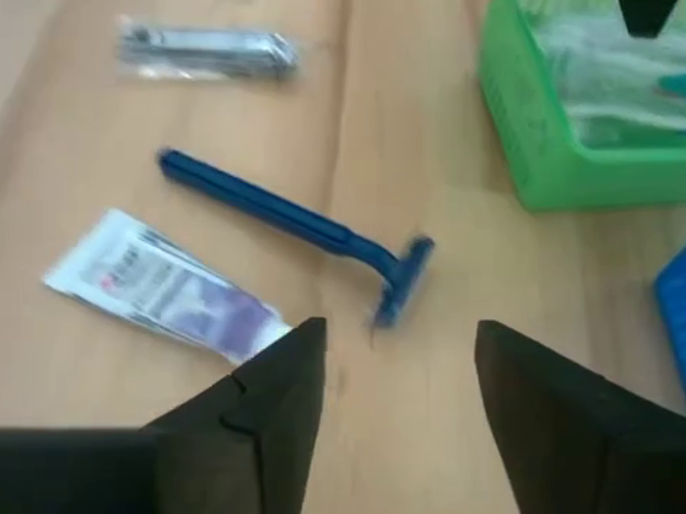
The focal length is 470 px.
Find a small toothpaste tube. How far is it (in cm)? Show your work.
Pixel: (126, 272)
Opposite edges: (155, 330), (187, 253)
Apparent size = sqrt((187 - 155)^2 + (330 - 253)^2) = 83 px
True size: about 2.9 cm
Distance from the camera = focal length * true size / apparent size = 470 * 2.9 / 83 = 16.4 cm
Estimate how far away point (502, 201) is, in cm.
21.6
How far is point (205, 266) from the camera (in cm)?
16.4
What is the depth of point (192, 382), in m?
0.16
